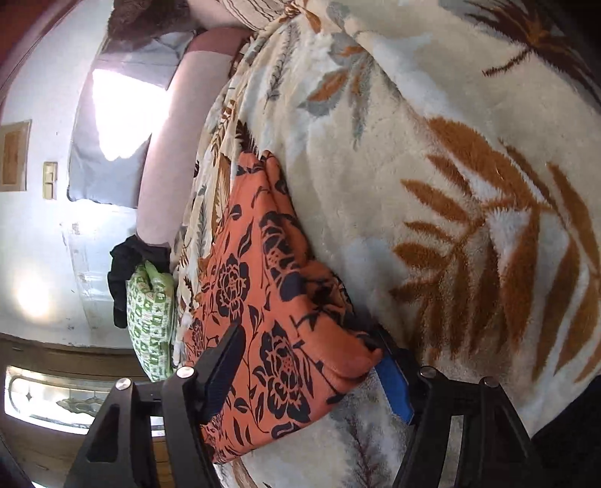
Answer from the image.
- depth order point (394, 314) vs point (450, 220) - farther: point (394, 314)
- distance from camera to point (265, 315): 160 mm
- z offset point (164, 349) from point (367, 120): 573 mm
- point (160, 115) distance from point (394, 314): 735 mm
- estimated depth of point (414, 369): 76 mm
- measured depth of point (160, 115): 462 mm
